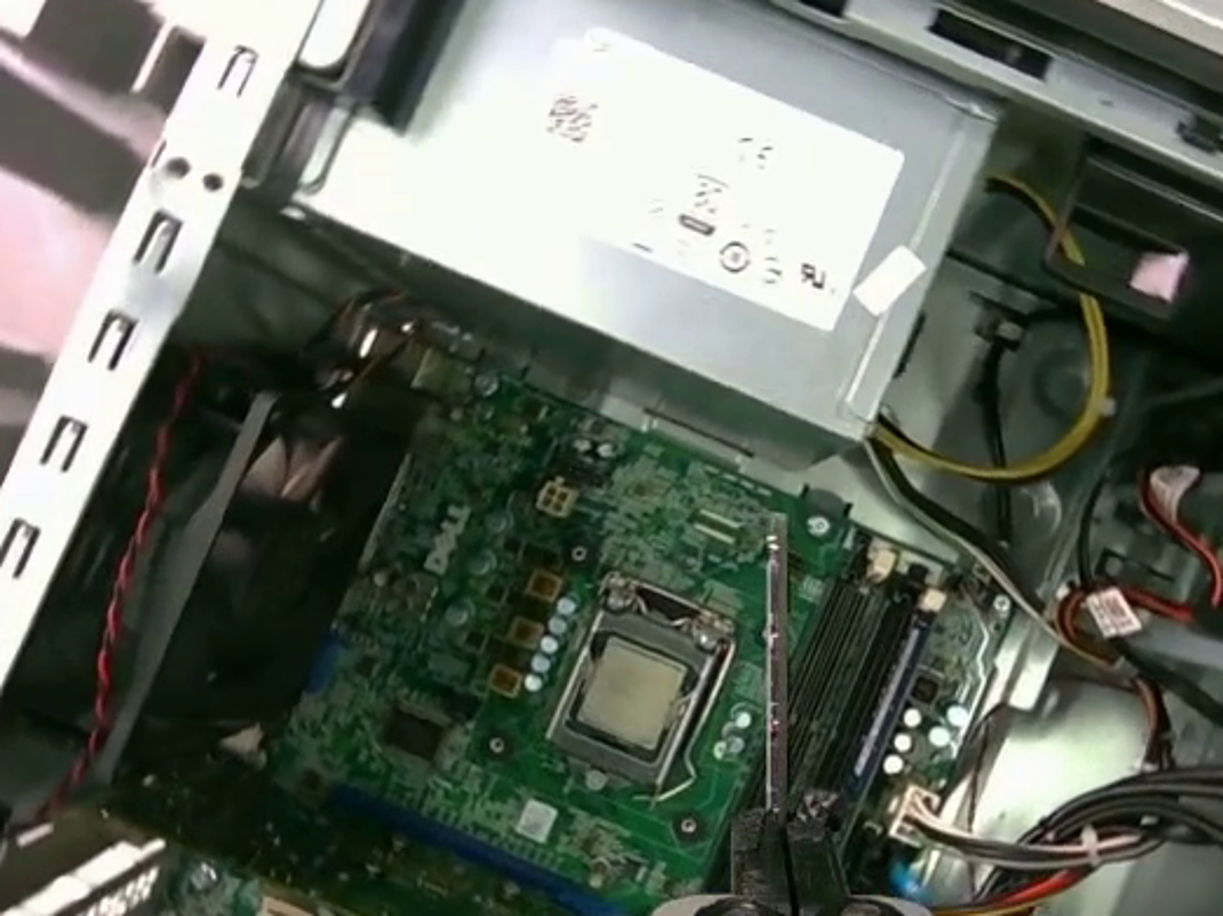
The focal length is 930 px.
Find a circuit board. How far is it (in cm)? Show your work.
Location: (549, 539)
Edge pixels: (465, 859), (648, 435)
Apparent size = √((648 − 465)² + (859 − 435)²) = 462 px
Physical size ≈ 16.4 cm
Distance from the camera = focal length × physical size / apparent size = 930 × 16.4 / 462 = 33.0 cm
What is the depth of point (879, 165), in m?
0.20
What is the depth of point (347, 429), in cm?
24.9
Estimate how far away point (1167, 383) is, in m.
0.35
